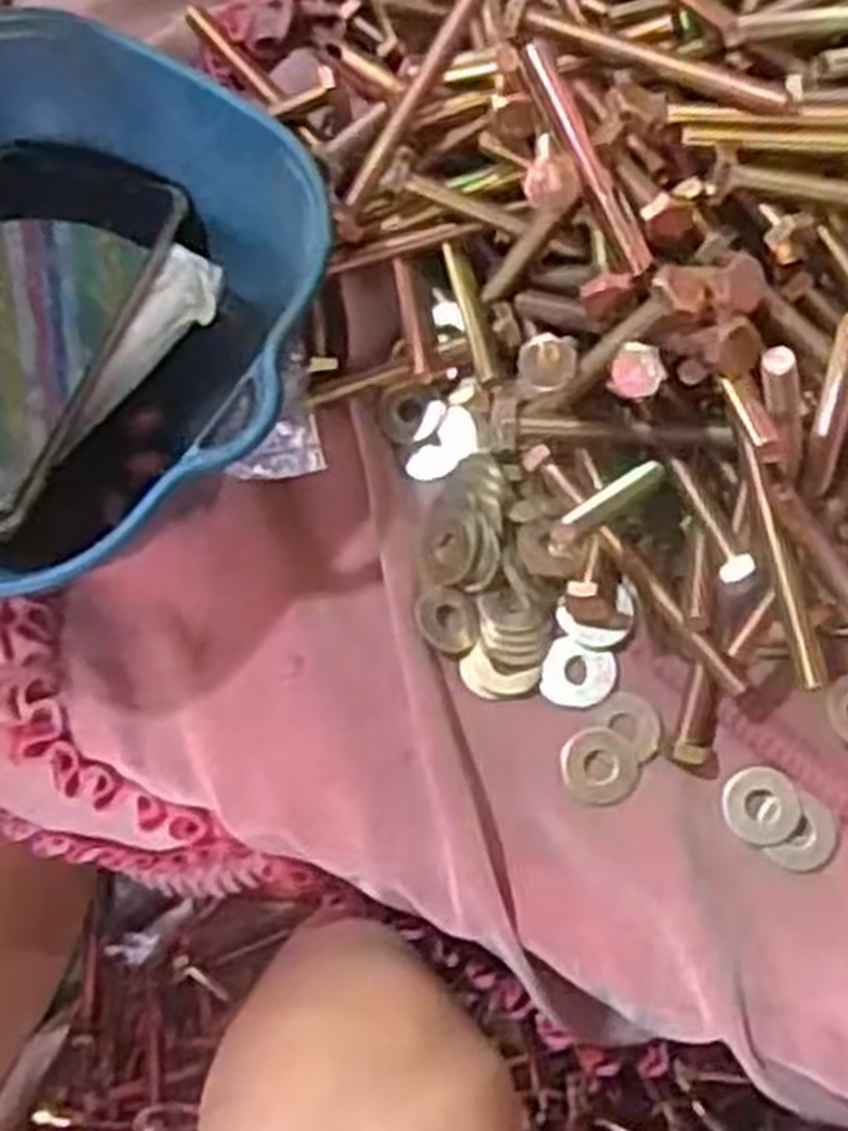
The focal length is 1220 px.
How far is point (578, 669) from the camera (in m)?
0.424
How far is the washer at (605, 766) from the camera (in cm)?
41.1
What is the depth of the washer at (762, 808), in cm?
40.5
